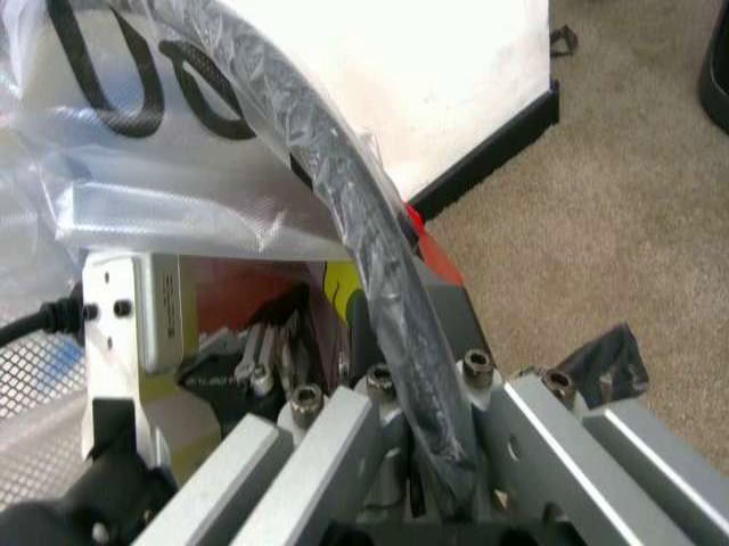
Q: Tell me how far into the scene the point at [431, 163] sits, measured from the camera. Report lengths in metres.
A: Approximately 0.533 metres.
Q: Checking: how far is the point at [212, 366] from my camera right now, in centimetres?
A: Around 17.4 centimetres.
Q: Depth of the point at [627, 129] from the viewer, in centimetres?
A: 51.9 centimetres or so.
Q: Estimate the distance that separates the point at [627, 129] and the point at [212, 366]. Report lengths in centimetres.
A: Approximately 59.5 centimetres.
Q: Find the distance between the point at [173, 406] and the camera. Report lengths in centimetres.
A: Estimated at 15.1 centimetres.
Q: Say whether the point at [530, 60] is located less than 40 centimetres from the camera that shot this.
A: no
